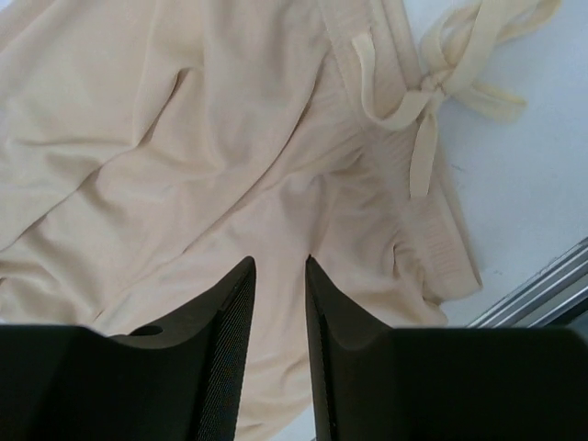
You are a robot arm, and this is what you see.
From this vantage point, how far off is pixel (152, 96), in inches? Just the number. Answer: 8.6
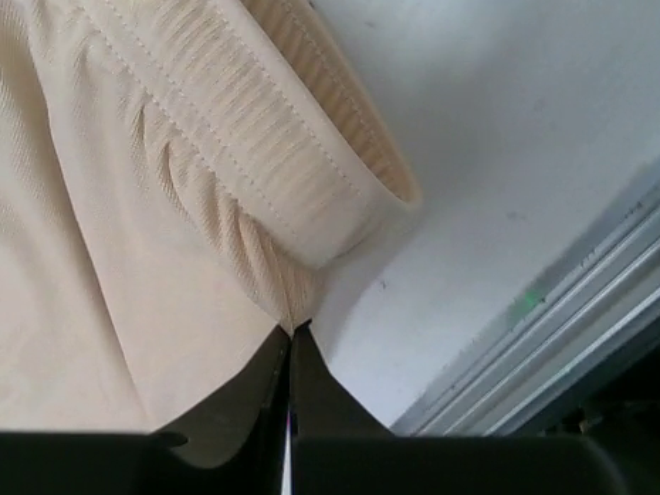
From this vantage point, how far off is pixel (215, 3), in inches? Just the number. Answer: 5.9
